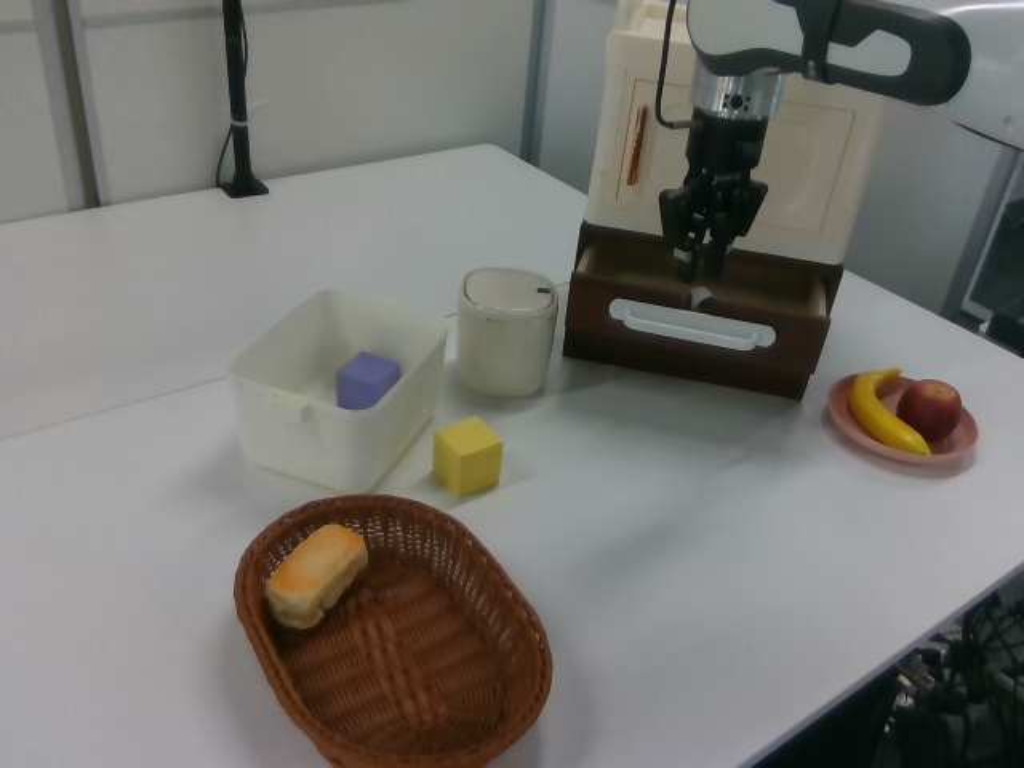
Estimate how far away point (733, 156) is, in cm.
94.6
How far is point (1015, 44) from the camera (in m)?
0.640
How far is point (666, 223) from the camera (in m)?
0.988
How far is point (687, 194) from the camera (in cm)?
97.3
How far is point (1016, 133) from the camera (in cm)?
66.5
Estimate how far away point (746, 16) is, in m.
0.761
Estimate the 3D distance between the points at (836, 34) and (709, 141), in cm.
24.2
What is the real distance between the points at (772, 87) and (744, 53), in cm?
15.3
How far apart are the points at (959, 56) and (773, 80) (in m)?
0.274
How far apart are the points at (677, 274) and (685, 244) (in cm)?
4.4
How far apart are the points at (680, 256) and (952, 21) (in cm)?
39.8
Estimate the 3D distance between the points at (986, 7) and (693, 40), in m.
0.231
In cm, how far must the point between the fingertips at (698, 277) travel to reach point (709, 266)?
2.2
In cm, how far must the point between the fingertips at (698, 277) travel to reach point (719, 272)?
2.3
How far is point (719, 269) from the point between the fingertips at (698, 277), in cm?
2.4
